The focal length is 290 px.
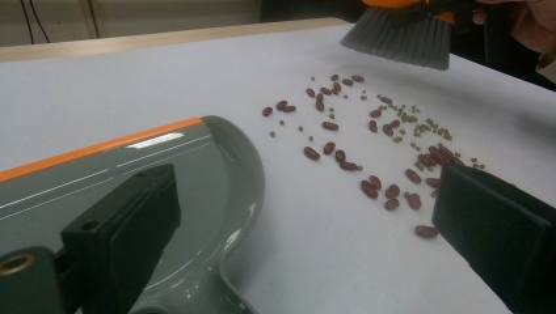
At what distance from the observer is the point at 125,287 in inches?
2.42

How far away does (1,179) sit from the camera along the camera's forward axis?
172mm

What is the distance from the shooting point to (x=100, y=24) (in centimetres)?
122.1

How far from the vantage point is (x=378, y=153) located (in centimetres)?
26.6

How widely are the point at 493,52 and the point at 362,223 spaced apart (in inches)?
11.93

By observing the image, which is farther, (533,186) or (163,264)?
(533,186)

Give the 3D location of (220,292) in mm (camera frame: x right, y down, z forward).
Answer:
(-30, 71, 149)

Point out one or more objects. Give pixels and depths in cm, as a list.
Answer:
- pan (197, 162): 21.7 cm
- beans (388, 130): 29.5 cm

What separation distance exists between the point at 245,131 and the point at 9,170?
6.54 inches

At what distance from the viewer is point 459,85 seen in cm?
43.2

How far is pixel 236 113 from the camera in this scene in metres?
0.282

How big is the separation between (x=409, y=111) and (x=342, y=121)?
9.8 centimetres

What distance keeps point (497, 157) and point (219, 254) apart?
0.974 feet

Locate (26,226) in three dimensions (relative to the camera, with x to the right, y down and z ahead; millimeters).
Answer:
(-140, 39, 157)

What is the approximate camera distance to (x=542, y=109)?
0.411 meters

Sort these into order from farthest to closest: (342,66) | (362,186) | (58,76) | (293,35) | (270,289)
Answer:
(293,35), (342,66), (58,76), (362,186), (270,289)

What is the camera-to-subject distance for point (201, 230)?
0.177 m

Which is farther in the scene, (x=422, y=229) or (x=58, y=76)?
(x=58, y=76)
